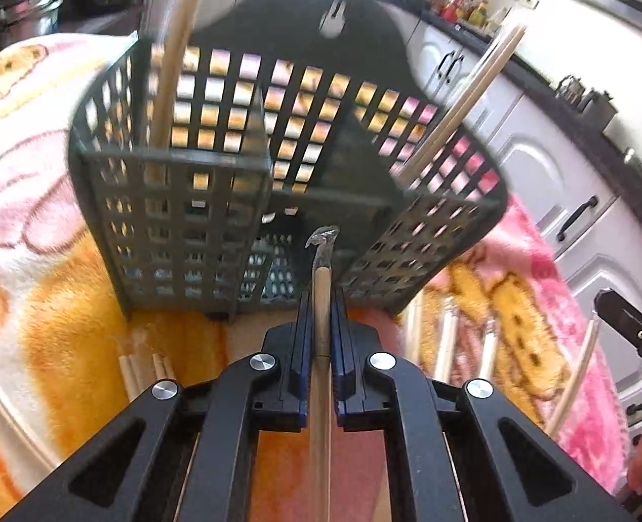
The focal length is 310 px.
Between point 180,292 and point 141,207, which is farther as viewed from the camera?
point 180,292

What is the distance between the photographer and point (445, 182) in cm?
16.4

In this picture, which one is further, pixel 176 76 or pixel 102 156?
pixel 176 76

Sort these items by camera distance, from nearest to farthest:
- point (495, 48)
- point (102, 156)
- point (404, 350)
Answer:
1. point (102, 156)
2. point (495, 48)
3. point (404, 350)

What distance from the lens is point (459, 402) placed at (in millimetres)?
70

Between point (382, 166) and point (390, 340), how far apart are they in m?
0.119

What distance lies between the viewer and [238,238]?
0.368 ft

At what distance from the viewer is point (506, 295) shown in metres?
0.269

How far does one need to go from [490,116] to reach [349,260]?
85.0 centimetres

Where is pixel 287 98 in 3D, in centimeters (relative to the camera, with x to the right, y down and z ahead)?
(-1.6, -7.9, 13.8)

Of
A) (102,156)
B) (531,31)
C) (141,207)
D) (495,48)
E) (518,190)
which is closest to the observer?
(102,156)

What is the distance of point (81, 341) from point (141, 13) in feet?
4.980

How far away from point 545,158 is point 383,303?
0.639m

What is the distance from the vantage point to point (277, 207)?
10.1 centimetres

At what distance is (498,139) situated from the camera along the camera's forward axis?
696 millimetres

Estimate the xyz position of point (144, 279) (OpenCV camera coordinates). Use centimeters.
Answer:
(-7.9, 1.0, 12.4)

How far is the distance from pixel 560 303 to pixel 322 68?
37.6 centimetres

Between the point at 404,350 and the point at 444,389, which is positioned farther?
the point at 404,350

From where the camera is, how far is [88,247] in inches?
6.02

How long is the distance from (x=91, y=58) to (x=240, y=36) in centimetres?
35.6

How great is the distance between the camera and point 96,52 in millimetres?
275

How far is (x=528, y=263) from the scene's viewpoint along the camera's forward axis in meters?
0.309

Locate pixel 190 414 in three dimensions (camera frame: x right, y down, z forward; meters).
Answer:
(-0.032, 0.039, 0.067)
